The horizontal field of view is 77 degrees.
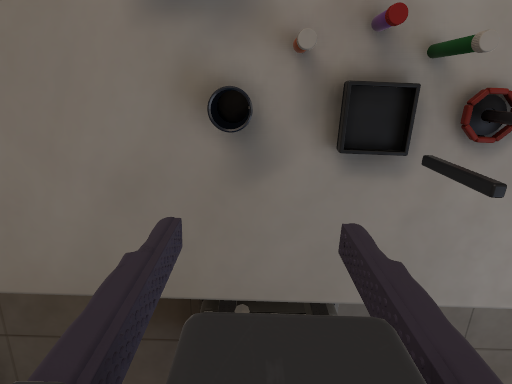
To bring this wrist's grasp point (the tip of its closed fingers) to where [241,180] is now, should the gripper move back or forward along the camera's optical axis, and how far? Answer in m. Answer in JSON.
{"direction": "forward", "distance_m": 0.322}

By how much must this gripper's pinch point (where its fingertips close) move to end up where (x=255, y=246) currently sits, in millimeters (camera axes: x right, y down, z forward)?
(-4, 66, 357)

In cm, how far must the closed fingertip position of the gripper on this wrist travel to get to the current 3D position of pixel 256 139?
31.9

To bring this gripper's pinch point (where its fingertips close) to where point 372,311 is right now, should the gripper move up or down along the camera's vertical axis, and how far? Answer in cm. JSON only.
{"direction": "down", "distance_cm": 2.2}

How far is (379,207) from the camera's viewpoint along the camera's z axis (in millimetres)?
504

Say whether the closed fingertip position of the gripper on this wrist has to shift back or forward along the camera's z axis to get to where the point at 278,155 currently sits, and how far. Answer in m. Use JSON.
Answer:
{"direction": "forward", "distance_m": 0.310}

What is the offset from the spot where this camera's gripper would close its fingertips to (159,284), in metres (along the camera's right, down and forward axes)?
(-0.040, 0.014, -0.041)

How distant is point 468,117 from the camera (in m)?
0.444

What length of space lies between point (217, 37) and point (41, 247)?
0.427m

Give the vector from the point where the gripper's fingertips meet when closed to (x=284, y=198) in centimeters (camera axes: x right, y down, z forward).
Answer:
(4.1, -1.2, 33.1)

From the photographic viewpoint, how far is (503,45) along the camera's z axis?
43.3 centimetres

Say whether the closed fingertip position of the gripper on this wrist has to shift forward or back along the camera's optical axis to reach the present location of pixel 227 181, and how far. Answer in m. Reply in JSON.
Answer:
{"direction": "forward", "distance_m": 0.322}

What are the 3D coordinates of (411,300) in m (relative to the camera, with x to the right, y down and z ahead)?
(0.050, 0.035, 0.104)

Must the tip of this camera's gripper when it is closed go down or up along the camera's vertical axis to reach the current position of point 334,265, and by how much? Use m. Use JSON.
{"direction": "down", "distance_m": 0.099}

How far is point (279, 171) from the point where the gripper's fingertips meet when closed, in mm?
324

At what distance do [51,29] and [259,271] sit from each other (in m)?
0.455

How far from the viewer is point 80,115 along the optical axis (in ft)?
1.503

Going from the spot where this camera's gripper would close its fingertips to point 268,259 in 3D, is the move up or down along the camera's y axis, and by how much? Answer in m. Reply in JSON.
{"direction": "down", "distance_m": 0.088}

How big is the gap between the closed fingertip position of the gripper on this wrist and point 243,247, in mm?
364

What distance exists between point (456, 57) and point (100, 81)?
48.5 centimetres
